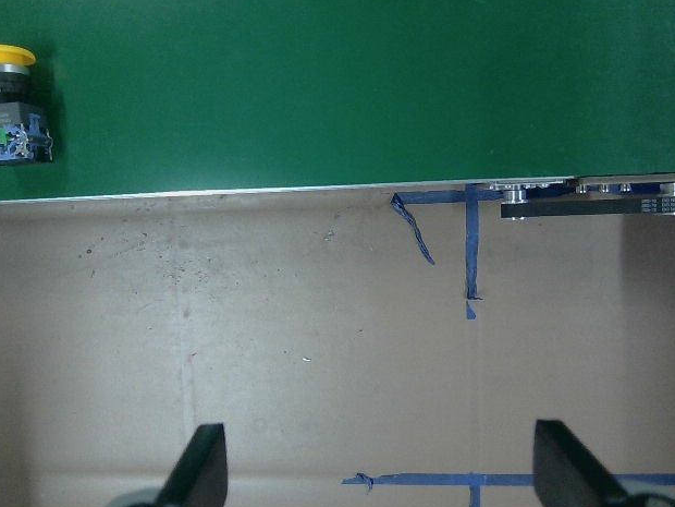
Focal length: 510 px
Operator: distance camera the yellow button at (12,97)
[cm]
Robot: It's 34.4 cm away.
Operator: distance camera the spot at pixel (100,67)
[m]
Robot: I'd estimate 0.358 m.
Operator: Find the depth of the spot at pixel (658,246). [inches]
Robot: 15.9 in, roughly.
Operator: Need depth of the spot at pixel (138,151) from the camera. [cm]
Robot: Its depth is about 35.8 cm.
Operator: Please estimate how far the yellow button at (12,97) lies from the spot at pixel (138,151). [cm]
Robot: I'd say 8.9 cm.
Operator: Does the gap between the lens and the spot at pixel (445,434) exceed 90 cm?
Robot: no
